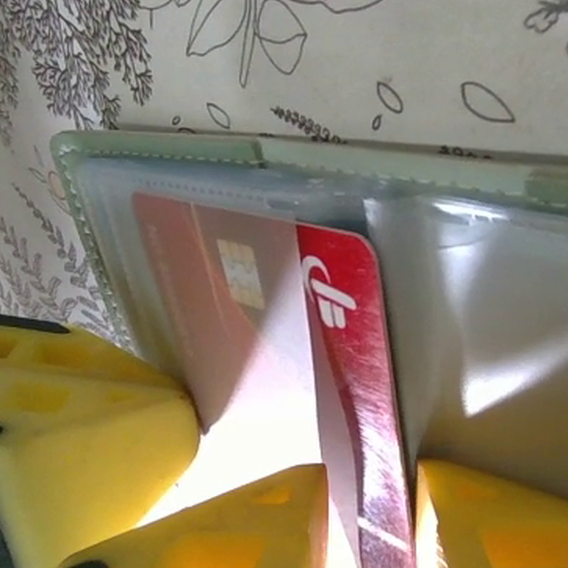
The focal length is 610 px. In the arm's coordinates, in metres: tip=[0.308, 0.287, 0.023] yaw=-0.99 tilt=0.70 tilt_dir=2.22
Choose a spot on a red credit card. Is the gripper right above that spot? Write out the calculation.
Red credit card: pixel (340, 273)
Going straight down, the gripper lands at: (374, 488)
Gap right in the picture: about -0.005 m
Gap up in the picture: about 0.036 m
Picture right, in the arm's axes = (cos(yaw), sin(yaw)) = (cos(-0.99), sin(-0.99)) = (0.549, -0.836)
Picture up, in the arm's axes = (-sin(yaw), cos(yaw)) = (0.836, 0.549)
Move = gap right * picture right + gap up * picture up = -0.005 * (0.549, -0.836) + 0.036 * (0.836, 0.549) = (0.027, 0.024) m
New position = tip + move = (0.308, 0.287) + (0.027, 0.024) = (0.335, 0.311) m
Distance to move = sqrt(0.027^2 + 0.024^2) = 0.036 m
Lined up (within 0.02 m)? 0.036 >= 0.02, so no
